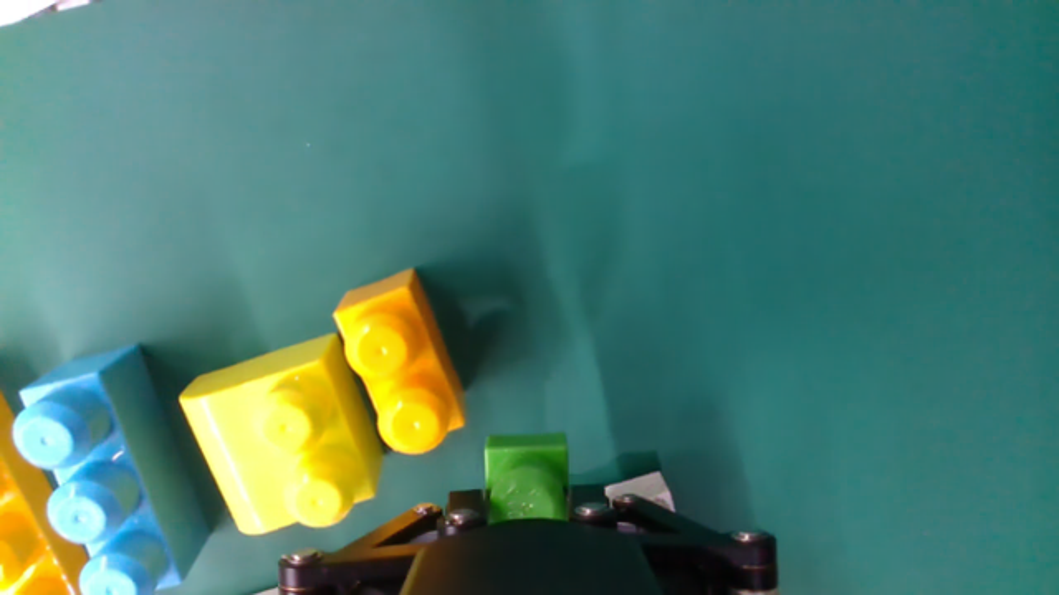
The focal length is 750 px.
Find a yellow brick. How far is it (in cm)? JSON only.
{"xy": [273, 410], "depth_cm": 27.9}
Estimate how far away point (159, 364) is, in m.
0.33
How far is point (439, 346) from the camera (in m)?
0.32
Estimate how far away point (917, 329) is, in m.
0.36
